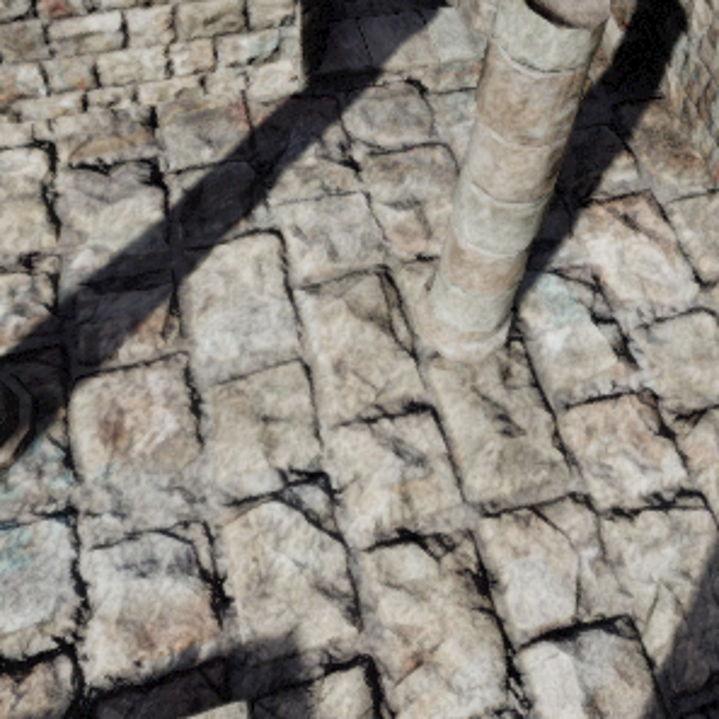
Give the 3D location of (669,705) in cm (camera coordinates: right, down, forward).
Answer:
(193, 205, 513)

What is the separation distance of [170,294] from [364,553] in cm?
244

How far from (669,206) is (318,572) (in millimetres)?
4155

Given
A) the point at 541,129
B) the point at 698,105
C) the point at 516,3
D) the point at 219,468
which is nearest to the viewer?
the point at 516,3

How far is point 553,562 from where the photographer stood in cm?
543

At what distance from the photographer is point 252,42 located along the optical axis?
6556 millimetres

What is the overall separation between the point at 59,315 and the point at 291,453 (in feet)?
6.83

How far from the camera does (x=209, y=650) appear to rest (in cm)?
524

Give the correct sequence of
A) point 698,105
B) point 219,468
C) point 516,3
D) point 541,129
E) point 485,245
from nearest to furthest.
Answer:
point 516,3, point 541,129, point 485,245, point 219,468, point 698,105

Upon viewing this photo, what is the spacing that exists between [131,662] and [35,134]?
4332 mm

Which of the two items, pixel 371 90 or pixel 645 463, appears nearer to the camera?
pixel 645 463

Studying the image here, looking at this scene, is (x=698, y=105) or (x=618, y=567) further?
(x=698, y=105)

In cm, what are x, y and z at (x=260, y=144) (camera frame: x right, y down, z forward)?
(-88, -196, 681)

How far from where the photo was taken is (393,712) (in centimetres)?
512

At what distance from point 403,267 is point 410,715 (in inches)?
119

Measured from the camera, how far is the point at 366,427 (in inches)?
227

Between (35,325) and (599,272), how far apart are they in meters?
4.41

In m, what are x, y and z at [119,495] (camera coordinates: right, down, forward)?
(-1.54, 0.81, 5.61)

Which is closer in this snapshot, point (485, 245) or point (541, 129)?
point (541, 129)

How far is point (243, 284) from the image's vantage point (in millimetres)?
6242

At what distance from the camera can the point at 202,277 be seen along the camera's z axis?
628 cm

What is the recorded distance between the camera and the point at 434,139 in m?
6.80

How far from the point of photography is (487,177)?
4048 mm
